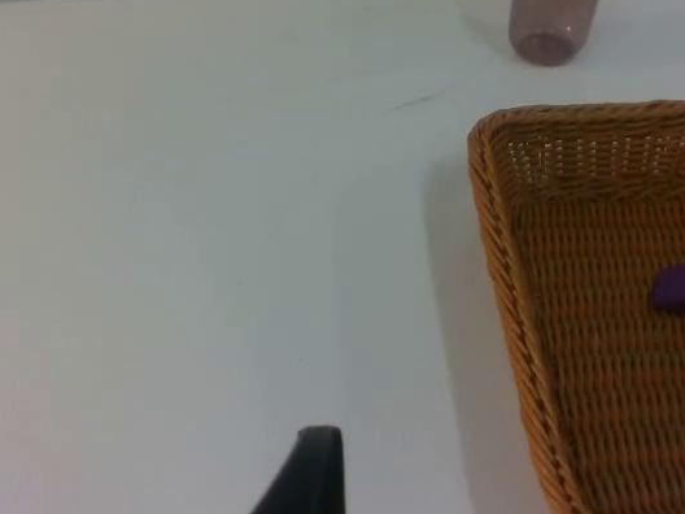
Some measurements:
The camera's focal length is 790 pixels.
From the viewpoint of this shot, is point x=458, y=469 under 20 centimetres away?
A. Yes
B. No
B
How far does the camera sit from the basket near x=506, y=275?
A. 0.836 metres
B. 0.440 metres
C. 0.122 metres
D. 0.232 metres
B
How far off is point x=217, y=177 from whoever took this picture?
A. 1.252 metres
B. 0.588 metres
B
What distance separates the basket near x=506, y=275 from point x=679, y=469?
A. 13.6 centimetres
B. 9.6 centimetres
A
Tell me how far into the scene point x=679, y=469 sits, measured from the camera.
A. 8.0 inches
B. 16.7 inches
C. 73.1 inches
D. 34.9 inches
B
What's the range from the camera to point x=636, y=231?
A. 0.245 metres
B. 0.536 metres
B
